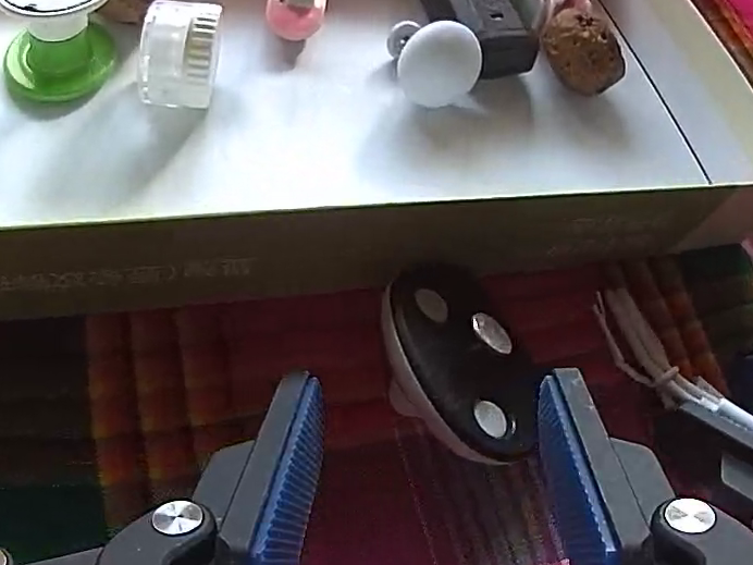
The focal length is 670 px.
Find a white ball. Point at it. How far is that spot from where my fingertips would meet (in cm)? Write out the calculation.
Where the fingertips would meet: at (427, 392), depth ≈ 13.1 cm
White ball: at (443, 54), depth ≈ 18.2 cm
Ahead = object depth − fingertip depth = 18.2 − 13.1 = 5.1 cm
Right of the fingertips ≈ 0.4 cm
Down from the fingertips ≈ -8.0 cm
Straight-line distance = √(ahead² + right² + down²) = √(5.1² + 0.4² + (-8.0)²) = 9.5 cm
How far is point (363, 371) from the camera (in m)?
0.144
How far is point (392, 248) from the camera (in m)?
0.138
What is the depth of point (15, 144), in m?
0.145
